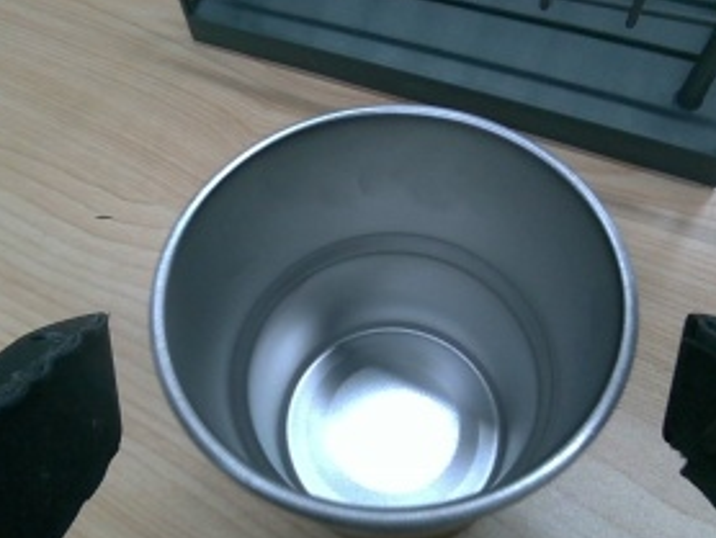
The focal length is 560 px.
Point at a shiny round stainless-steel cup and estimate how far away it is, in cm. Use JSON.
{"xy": [395, 294], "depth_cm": 14.2}
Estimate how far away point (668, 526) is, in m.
0.14
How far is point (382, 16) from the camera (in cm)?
22.9
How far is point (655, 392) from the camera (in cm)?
16.2
